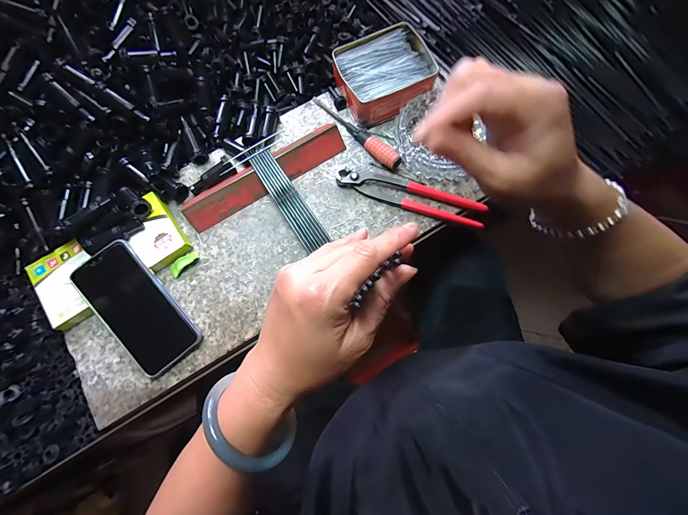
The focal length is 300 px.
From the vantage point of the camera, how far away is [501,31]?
45.5 centimetres

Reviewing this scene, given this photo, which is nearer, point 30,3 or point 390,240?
point 390,240

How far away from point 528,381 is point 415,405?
125 millimetres

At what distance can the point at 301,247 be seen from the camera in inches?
15.55

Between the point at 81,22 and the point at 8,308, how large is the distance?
0.375 metres

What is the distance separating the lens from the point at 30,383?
0.366 metres

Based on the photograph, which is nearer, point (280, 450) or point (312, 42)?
point (280, 450)

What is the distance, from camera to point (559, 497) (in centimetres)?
19.0

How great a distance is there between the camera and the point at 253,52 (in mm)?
448

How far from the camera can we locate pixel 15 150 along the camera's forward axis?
36.3cm

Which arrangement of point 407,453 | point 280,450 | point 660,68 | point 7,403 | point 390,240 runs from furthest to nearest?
point 660,68 > point 7,403 > point 407,453 > point 280,450 > point 390,240

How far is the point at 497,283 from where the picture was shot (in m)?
0.544

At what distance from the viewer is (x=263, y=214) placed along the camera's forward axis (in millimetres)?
409

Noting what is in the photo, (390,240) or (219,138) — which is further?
(219,138)

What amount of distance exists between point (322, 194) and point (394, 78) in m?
0.188

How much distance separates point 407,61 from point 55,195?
49.2 cm

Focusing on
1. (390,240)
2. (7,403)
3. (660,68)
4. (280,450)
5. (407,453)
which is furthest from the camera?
(660,68)

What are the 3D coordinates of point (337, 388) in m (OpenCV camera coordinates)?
(-0.011, 0.238, 0.549)

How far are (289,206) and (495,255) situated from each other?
0.383 meters

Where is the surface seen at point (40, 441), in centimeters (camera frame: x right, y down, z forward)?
(-35.2, 21.4, 35.2)

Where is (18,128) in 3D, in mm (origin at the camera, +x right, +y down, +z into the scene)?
(-392, -156, 366)

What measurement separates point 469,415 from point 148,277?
14.91 inches

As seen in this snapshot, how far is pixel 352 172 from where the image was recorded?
1.318 ft
